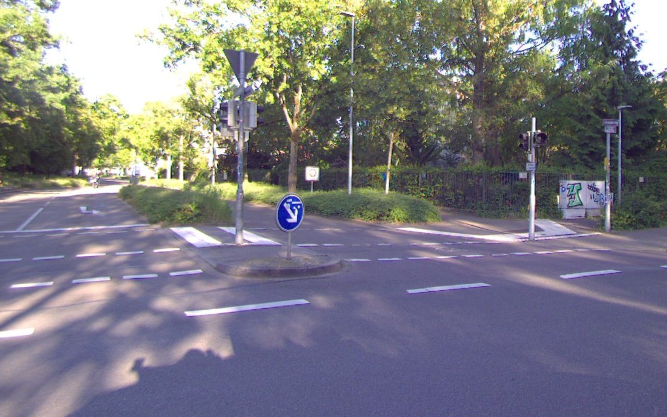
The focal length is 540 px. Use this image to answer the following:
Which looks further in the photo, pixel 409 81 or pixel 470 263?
pixel 409 81

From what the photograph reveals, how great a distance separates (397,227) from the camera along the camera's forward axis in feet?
57.1

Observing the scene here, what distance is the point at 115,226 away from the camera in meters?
15.5

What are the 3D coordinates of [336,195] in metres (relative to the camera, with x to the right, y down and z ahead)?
(0.16, -0.55, 22.87)

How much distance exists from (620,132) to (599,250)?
694 inches

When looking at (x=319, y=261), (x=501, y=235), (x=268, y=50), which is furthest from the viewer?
(x=268, y=50)

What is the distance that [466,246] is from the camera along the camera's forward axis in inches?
501

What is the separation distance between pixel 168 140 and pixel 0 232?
56081mm

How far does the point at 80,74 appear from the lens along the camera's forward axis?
5124cm

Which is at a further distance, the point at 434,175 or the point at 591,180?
the point at 434,175

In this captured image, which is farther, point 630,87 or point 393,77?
point 630,87

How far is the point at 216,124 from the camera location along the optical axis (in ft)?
40.4

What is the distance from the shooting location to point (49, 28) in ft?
159

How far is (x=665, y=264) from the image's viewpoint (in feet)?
31.8

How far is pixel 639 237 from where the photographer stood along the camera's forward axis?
14717 millimetres

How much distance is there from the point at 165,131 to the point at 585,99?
6244 cm

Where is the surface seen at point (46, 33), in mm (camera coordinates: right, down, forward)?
(-22247, -13213, 43783)

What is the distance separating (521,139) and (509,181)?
5746 mm

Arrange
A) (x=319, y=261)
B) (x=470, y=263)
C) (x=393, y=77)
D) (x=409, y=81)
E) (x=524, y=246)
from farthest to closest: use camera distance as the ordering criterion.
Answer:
(x=409, y=81) > (x=393, y=77) > (x=524, y=246) > (x=470, y=263) > (x=319, y=261)

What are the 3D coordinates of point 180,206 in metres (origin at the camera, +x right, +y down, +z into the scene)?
(-4.46, -0.09, 16.46)

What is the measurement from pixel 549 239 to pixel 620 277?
624 cm

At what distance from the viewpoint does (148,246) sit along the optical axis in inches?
468

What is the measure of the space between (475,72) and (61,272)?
20.6 meters
